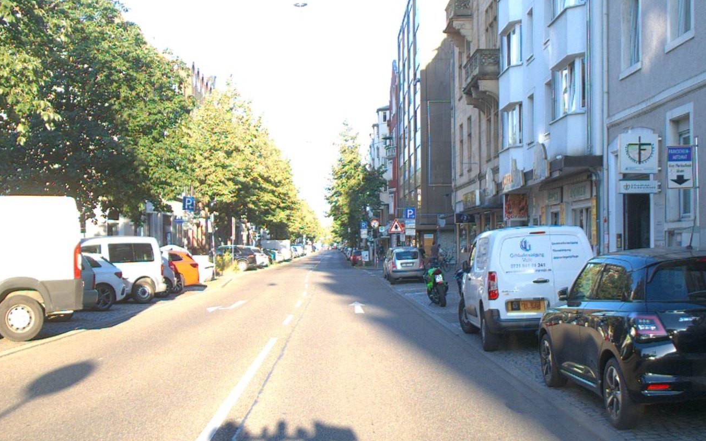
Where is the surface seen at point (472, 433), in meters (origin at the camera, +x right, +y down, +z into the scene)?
(1.04, 1.76, 7.62)

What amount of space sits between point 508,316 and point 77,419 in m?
7.11

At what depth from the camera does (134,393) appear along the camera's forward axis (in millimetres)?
9478

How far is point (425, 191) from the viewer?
69858 millimetres

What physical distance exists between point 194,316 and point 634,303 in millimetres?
15008

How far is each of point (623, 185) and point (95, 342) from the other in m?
11.0

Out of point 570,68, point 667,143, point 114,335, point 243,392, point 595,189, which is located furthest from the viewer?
point 570,68

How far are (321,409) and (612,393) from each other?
9.13 feet

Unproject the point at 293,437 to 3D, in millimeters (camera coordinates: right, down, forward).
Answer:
(-495, 1744, 7392)

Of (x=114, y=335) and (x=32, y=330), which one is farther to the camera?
(x=114, y=335)

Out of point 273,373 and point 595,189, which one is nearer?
point 273,373

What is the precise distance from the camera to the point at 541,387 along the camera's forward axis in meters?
10.0

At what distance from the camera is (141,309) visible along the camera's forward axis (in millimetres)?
23279

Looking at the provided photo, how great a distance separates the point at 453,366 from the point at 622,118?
11.1 m

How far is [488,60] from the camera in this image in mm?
36766

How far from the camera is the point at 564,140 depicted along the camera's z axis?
79.6 ft

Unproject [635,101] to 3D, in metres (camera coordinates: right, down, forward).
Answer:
(6.47, -2.59, 20.31)

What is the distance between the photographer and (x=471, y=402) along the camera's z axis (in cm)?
921

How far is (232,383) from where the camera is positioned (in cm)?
1024

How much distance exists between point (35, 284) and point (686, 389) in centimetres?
1065

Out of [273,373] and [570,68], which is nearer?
[273,373]

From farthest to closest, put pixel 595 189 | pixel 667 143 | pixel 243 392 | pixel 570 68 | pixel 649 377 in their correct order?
1. pixel 570 68
2. pixel 595 189
3. pixel 667 143
4. pixel 243 392
5. pixel 649 377

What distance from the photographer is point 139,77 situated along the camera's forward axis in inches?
1238
